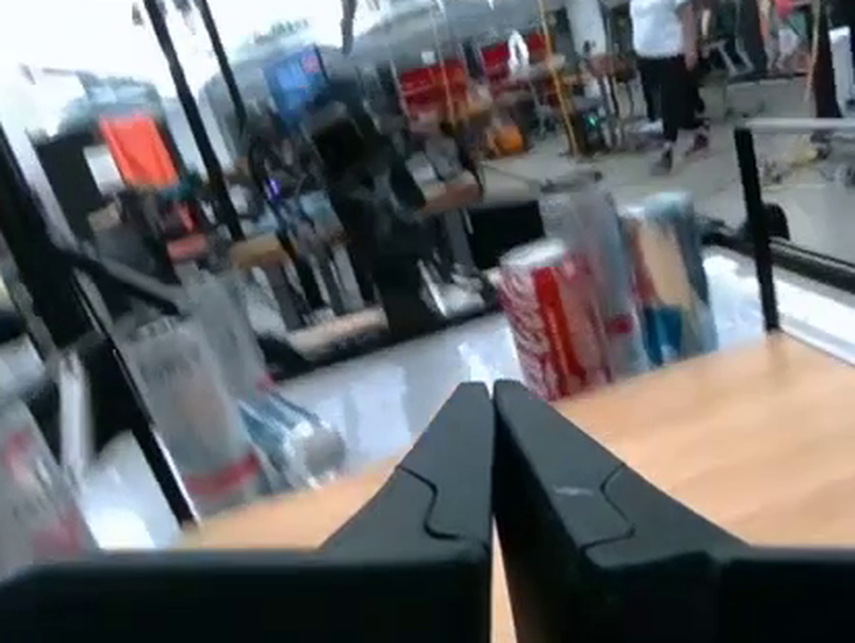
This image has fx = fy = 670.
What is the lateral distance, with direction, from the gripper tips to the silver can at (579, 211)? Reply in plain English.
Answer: Taken left-right from the claw, the silver can at (579, 211) is located 10.0 cm right.
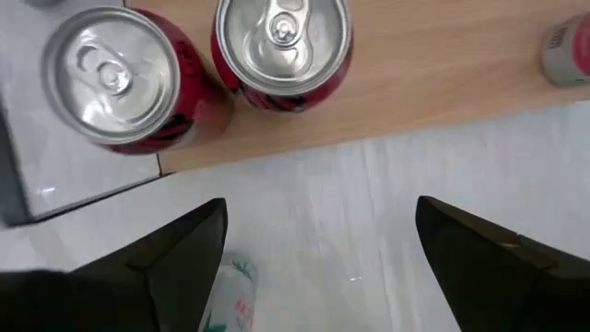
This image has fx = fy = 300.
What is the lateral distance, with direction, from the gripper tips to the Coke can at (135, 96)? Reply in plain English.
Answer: Taken left-right from the claw, the Coke can at (135, 96) is located 7.5 cm left.
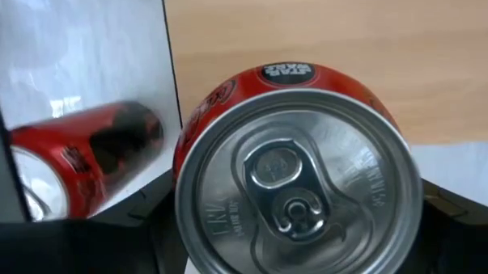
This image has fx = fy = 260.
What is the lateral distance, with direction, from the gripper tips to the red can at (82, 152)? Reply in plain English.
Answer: Taken left-right from the claw, the red can at (82, 152) is located 10.8 cm left.
